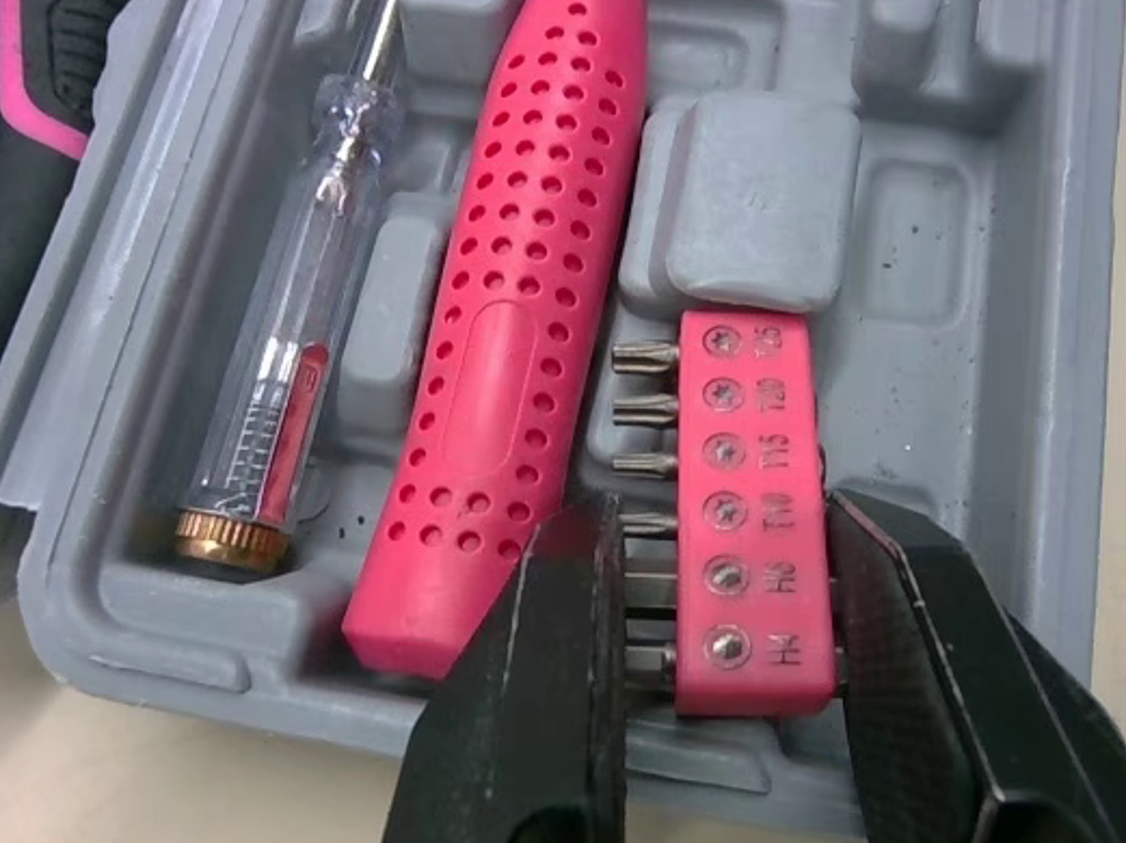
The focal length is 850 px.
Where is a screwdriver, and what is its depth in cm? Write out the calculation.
Location: (530, 258)
Edge pixels: (439, 294), (595, 336)
Span in pixels = √((595 − 439)² + (336 − 294)²) = 162 px
Real span ≈ 2.1 cm
Depth = focal length × real span ÷ span in pixels = 850 × 2.1 ÷ 162 = 11.0 cm
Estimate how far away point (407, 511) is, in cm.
10.1
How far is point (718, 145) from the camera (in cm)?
10.9
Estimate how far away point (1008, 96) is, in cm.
11.7
